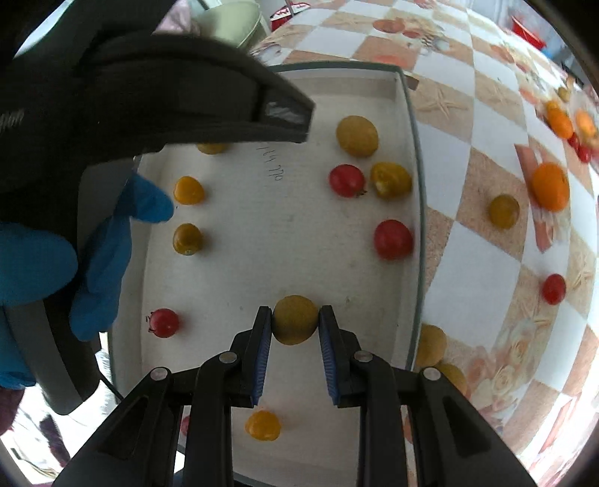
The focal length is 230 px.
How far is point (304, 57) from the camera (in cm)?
16.8
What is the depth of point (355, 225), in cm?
12.9
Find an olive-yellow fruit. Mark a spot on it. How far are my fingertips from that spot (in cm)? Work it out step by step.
Where the fingertips would meet: pixel (295, 319), depth ≈ 12.9 cm
Olive-yellow fruit: pixel (295, 319), depth ≈ 11.1 cm
Forward = object depth - fingertip depth = 11.1 - 12.9 = -1.8 cm
Right of the fingertips ≈ 0.0 cm
Down from the fingertips ≈ -0.5 cm
Straight-line distance = sqrt(forward^2 + right^2 + down^2) = sqrt((-1.8)^2 + 0.0^2 + (-0.5)^2) = 1.9 cm
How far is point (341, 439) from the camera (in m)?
0.11
